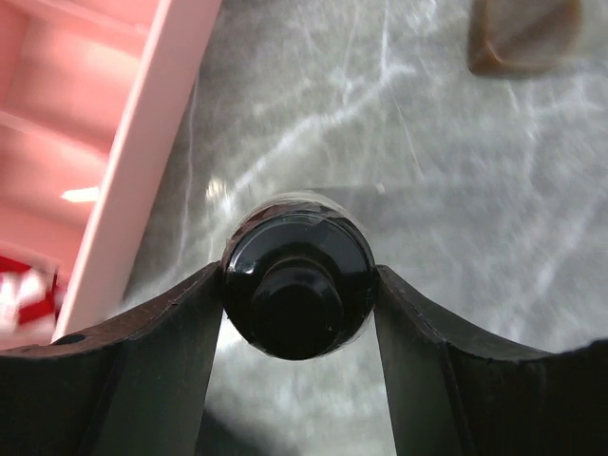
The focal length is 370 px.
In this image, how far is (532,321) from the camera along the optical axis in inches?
10.22

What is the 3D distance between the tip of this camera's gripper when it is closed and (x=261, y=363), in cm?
13.7

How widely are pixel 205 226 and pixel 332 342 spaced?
0.157 m

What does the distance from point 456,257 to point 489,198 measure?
1.80 inches

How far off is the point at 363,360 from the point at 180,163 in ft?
0.599

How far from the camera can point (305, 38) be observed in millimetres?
237

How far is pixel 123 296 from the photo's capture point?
9.84 inches

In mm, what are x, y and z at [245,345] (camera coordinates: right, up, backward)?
(-46, -82, -257)

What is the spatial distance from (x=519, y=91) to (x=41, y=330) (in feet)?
1.043

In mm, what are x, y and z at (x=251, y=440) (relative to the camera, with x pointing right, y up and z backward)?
(-43, -153, -265)

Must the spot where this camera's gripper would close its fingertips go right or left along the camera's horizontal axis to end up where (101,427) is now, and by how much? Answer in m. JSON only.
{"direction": "left", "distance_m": 0.033}

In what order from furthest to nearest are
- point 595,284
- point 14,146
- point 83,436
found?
point 595,284 > point 14,146 > point 83,436

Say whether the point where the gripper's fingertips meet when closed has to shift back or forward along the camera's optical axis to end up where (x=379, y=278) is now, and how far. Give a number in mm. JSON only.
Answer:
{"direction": "back", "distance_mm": 20}

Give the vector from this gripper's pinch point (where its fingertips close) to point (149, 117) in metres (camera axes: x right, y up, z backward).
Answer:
(-0.073, 0.071, -0.030)

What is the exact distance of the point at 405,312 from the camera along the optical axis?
0.306ft

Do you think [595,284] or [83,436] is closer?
[83,436]

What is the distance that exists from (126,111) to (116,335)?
4.53 inches

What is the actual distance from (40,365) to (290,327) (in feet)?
0.239

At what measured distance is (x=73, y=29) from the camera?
213 millimetres

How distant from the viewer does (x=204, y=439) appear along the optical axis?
242mm

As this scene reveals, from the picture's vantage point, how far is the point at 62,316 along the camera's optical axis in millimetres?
167

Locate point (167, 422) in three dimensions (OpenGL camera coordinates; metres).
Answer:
(-0.035, -0.048, -0.091)

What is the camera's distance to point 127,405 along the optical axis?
0.072 m

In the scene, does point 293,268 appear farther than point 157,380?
Yes

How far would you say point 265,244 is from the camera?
0.128m

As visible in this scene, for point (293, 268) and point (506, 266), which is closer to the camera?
point (293, 268)

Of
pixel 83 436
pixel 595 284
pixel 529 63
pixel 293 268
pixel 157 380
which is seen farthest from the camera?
pixel 595 284
